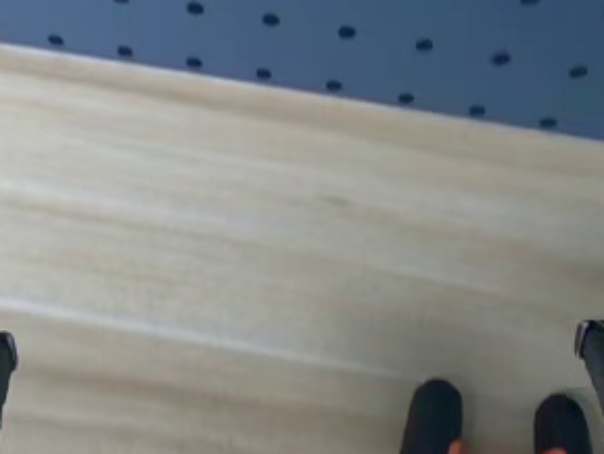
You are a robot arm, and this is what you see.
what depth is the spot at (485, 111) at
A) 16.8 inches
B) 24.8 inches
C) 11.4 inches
C
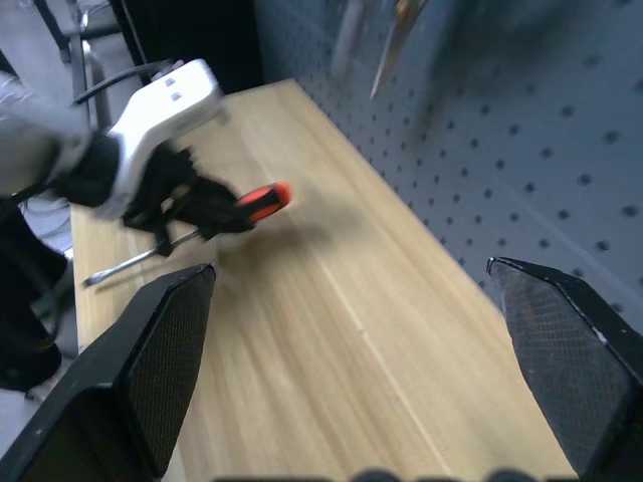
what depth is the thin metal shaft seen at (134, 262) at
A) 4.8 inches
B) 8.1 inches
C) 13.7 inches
C
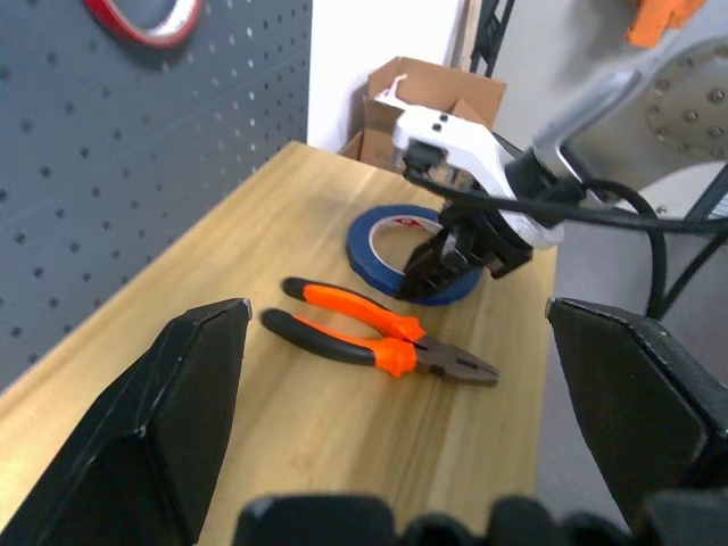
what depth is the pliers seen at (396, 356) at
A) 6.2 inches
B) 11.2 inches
B
